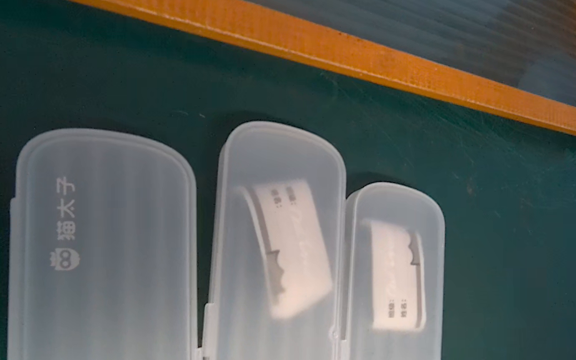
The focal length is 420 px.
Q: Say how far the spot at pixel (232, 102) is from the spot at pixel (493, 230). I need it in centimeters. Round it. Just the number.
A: 21
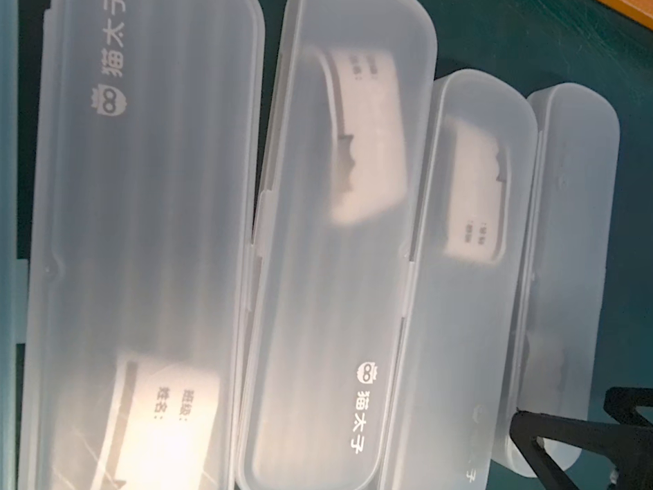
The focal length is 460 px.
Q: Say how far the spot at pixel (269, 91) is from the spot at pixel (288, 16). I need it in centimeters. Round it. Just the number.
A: 3
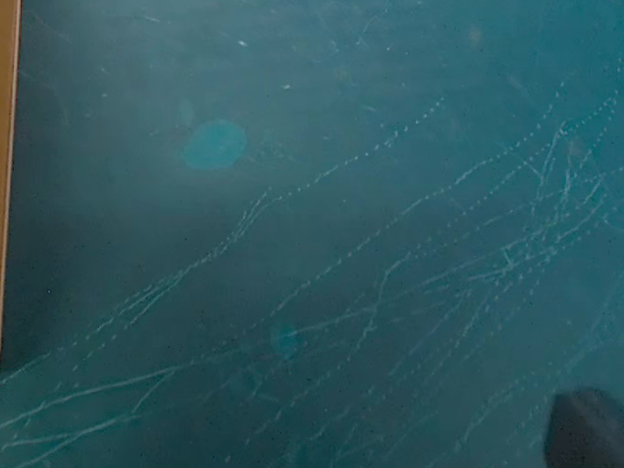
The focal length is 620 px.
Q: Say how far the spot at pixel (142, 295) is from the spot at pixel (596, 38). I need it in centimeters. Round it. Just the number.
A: 18
